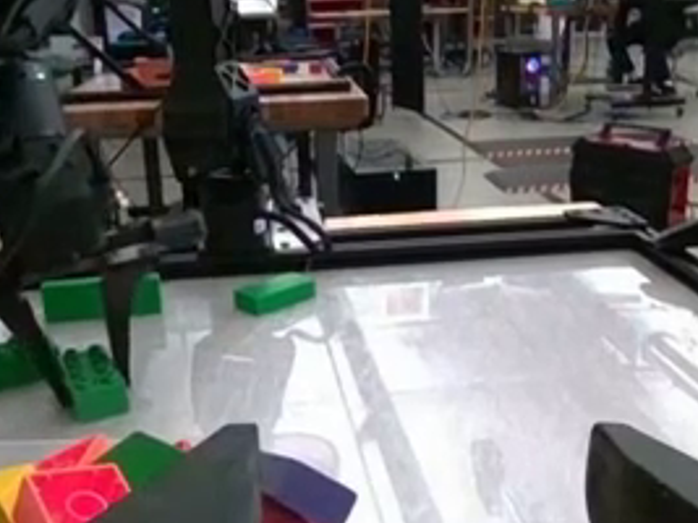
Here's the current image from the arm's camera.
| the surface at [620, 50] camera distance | 458.0 centimetres |
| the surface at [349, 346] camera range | 60.6 centimetres |
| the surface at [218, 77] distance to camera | 69.6 centimetres |
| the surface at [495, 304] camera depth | 67.4 centimetres |
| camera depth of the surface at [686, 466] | 9.0 centimetres |
